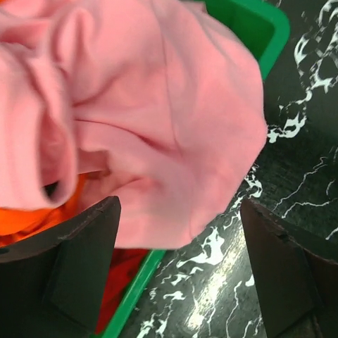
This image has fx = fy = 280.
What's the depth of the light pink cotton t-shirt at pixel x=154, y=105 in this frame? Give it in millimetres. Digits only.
187

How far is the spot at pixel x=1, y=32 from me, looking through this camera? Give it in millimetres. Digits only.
179

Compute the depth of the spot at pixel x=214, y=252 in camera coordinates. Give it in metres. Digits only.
0.280

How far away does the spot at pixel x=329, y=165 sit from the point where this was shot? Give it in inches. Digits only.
10.3

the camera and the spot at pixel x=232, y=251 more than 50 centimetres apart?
no

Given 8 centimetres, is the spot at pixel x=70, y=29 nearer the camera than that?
no

